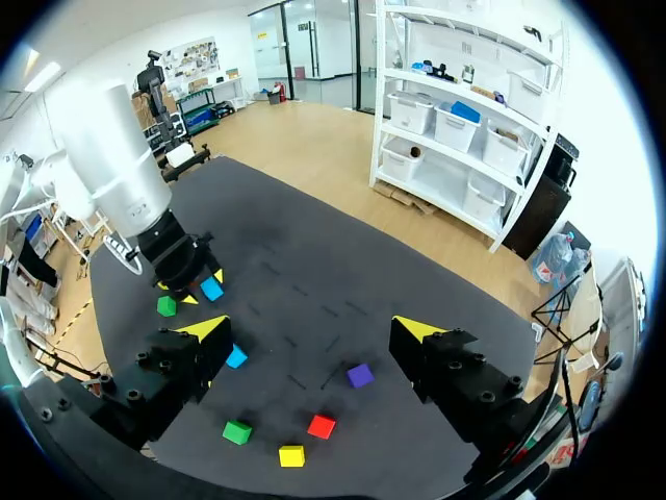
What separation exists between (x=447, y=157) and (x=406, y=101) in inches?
28.24

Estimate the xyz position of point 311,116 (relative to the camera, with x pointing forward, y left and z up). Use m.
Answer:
(2.834, 0.104, 1.843)

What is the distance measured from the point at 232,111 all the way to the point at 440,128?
357.7 cm

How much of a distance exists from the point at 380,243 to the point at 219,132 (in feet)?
10.658

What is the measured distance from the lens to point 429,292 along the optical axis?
0.375m

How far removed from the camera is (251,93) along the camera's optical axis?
137.27 inches

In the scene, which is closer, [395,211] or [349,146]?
[395,211]

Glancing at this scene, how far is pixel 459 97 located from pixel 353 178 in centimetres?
113.2

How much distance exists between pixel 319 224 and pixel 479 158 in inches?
46.52

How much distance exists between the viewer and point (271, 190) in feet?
1.950

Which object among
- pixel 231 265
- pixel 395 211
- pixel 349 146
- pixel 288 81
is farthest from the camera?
pixel 288 81

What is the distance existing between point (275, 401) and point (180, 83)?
402.0 centimetres

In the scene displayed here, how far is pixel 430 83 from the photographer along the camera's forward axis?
2.953ft

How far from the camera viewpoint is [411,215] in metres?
1.501

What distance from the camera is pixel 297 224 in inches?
19.83

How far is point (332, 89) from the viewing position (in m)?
3.001

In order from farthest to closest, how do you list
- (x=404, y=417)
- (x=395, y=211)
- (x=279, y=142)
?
1. (x=279, y=142)
2. (x=395, y=211)
3. (x=404, y=417)

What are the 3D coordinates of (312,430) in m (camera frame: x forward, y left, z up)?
(0.219, 0.008, -0.257)

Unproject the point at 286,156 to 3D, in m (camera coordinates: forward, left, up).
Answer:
(2.095, 0.325, 0.868)

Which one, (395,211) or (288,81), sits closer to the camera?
(395,211)

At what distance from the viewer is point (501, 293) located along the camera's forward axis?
3.369 ft

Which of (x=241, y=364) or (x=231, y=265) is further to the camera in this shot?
(x=231, y=265)

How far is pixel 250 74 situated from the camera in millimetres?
3202
